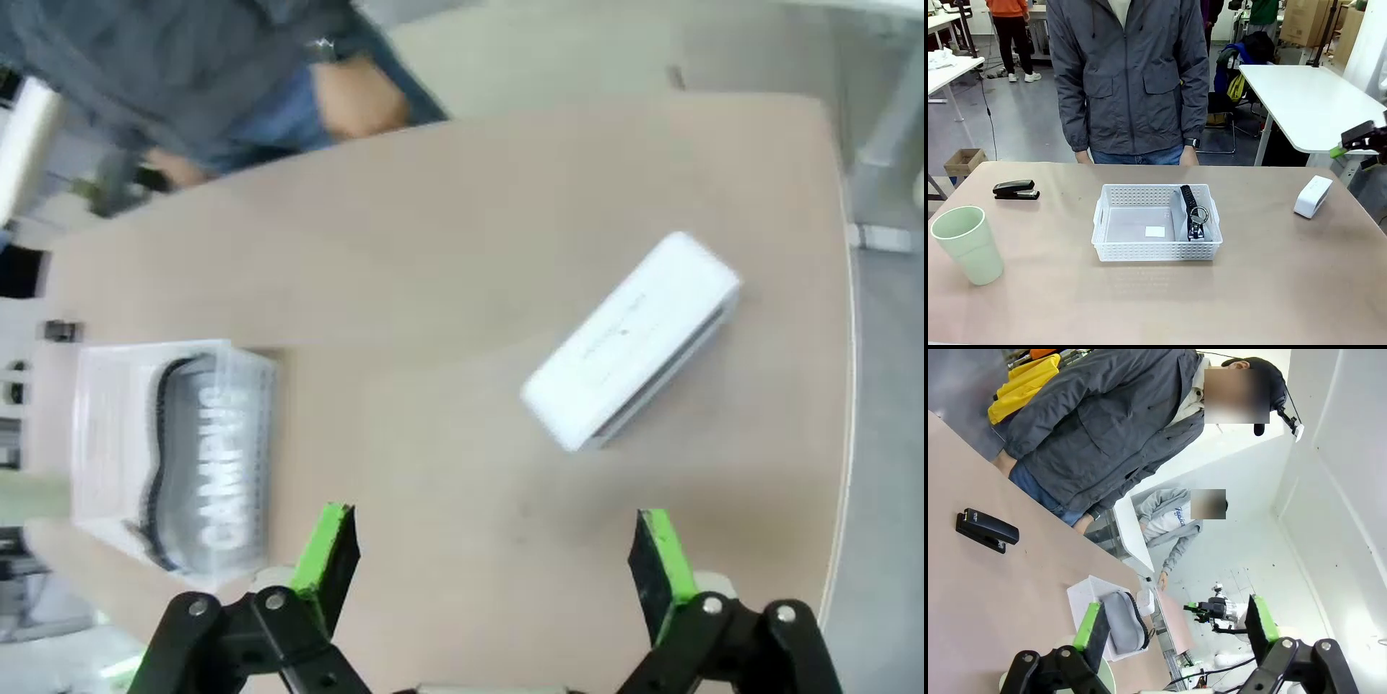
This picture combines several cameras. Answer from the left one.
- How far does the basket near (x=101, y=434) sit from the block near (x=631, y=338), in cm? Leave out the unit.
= 59.9
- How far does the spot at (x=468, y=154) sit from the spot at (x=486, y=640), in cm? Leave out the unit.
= 38.2
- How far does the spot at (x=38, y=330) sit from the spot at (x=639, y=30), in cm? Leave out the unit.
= 162.0
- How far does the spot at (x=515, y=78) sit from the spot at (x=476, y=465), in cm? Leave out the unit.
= 131.4
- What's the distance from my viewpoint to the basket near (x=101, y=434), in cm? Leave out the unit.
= 52.7
